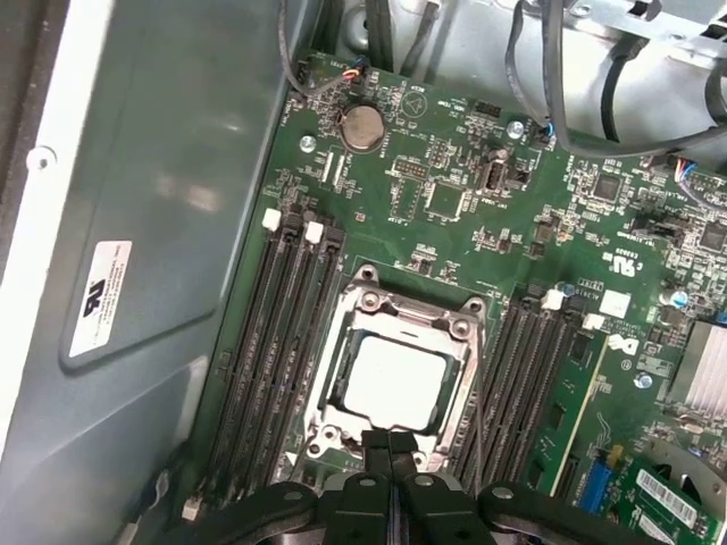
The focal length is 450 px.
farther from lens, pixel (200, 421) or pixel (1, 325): pixel (200, 421)
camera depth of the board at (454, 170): 22.2 cm
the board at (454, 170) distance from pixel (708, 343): 14.7 cm
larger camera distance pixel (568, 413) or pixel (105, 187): pixel (568, 413)
